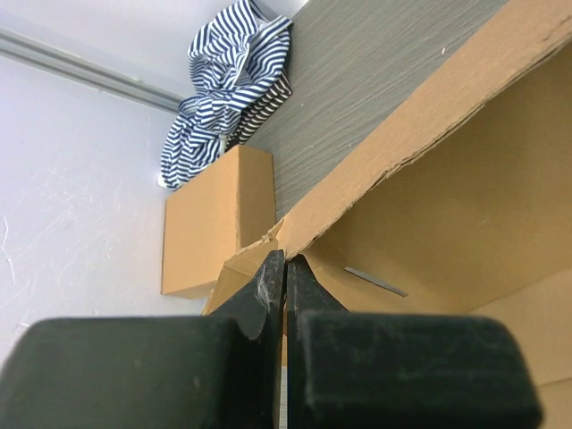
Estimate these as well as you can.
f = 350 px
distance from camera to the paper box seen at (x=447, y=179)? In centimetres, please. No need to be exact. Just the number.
17
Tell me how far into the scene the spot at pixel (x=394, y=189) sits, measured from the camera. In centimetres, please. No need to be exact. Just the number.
17
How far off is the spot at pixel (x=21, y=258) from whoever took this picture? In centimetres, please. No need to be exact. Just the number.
50
